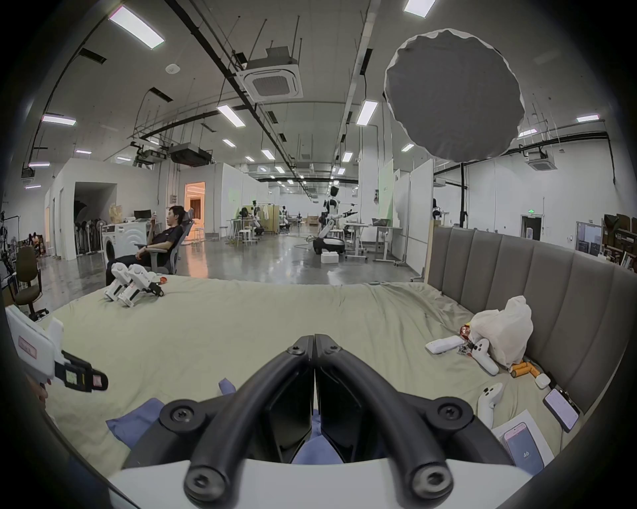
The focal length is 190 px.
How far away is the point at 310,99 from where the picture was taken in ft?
15.892

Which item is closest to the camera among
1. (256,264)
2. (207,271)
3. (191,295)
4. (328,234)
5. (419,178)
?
(191,295)

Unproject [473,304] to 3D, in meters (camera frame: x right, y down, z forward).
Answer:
(0.649, 0.206, 0.598)

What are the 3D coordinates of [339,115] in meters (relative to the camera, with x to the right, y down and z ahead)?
(0.709, -4.887, 5.389)

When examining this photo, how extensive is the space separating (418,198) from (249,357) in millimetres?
3161

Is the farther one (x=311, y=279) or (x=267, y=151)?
(x=267, y=151)

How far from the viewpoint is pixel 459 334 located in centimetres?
49.1

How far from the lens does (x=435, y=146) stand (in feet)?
2.881

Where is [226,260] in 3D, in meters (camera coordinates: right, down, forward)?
(-1.958, 0.110, 3.694)

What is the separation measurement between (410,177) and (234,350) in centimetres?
360.1

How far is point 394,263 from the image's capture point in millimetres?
3487

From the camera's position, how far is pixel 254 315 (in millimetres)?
655

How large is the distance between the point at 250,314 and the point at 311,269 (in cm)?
247.0

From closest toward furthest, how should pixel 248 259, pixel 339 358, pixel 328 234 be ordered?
1. pixel 339 358
2. pixel 248 259
3. pixel 328 234

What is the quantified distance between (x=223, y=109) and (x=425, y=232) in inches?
190.02

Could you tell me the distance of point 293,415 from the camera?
6.9cm

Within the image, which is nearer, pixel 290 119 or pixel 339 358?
pixel 339 358

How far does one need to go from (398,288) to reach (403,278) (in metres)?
1.948

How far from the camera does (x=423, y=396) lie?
0.297m

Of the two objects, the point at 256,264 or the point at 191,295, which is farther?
the point at 256,264

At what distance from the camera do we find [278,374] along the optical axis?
0.214ft

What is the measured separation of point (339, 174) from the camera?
22.725 ft

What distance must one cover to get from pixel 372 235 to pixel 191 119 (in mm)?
6240
